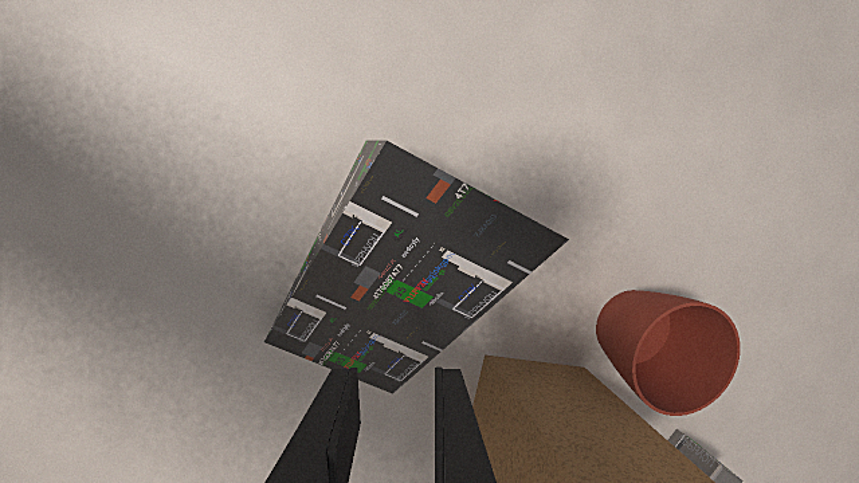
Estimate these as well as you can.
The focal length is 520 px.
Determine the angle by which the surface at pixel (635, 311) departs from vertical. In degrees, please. 9°.
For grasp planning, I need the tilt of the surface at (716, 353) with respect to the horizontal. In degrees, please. 83°.
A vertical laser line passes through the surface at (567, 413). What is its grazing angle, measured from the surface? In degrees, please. 0°.
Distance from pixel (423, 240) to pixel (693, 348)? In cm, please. 19.3 cm.
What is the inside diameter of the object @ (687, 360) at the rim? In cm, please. 6.0 cm.
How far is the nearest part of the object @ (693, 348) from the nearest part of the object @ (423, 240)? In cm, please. 8.4 cm.
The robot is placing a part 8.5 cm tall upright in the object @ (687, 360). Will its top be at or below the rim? Nope.
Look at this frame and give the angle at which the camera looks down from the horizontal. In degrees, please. 74°.
